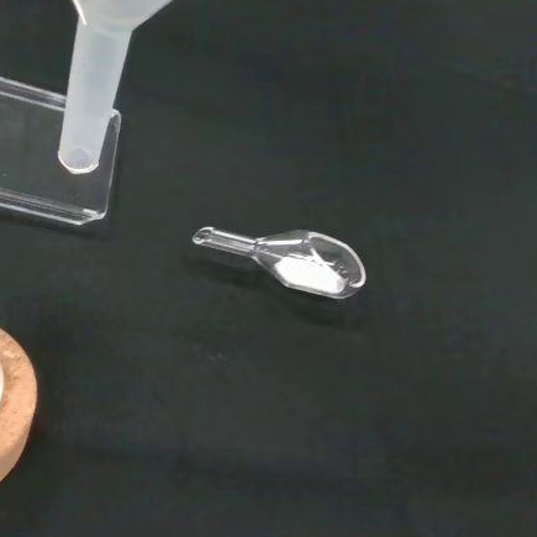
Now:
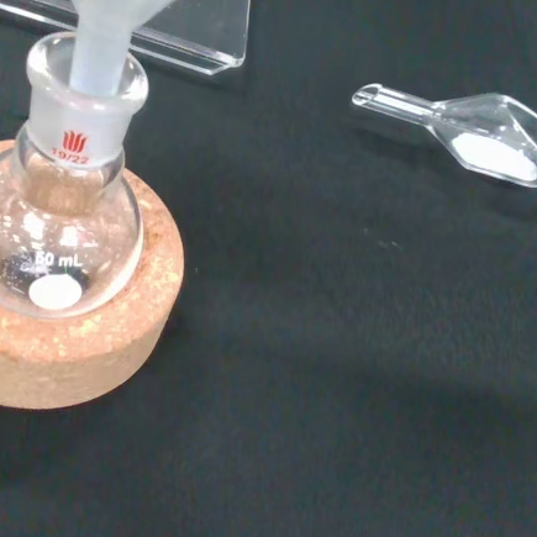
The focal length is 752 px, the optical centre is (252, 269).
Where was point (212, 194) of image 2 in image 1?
[75, 327]
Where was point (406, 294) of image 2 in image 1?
[226, 395]
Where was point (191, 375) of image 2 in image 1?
[49, 476]
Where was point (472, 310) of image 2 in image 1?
[278, 404]
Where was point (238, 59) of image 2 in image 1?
[101, 214]
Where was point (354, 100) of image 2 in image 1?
[194, 240]
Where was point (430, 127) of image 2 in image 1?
[254, 257]
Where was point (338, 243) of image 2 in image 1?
[175, 358]
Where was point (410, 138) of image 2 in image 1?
[243, 264]
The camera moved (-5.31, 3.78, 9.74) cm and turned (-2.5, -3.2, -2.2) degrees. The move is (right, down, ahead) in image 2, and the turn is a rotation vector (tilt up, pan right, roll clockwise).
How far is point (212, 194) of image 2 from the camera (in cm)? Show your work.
Match in image 1: (75, 327)
Lens distortion: small
With the camera's turn undone = (75, 327) rotated by (2.5, 3.2, 2.2) degrees = (118, 288)
Parallax in x = 118 − 212 = -94 px
Pixels from centre = 118 − 252 = -134 px
Depth = (focal length × move right − pixels from centre × move ahead) ÷ parallax = (752 × (-5.31) − (-134) × 9.74) ÷ (-94) = (-3993.12 − (-1305.16)) ÷ (-94) = -2687.96 ÷ (-94) = 28.6 cm
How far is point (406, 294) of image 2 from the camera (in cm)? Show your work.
Match in image 1: (226, 395)
Lens distortion: small
With the camera's turn undone = (226, 395) rotated by (2.5, 3.2, 2.2) degrees = (264, 361)
Parallax in x = 264 − 406 = -142 px
Pixels from centre = 264 − 252 = 12 px
Depth = (focal length × move right − pixels from centre × move ahead) ÷ parallax = (752 × (-5.31) − 12 × 9.74) ÷ (-142) = (-3993.12 − 116.88) ÷ (-142) = -4110 ÷ (-142) = 28.9 cm
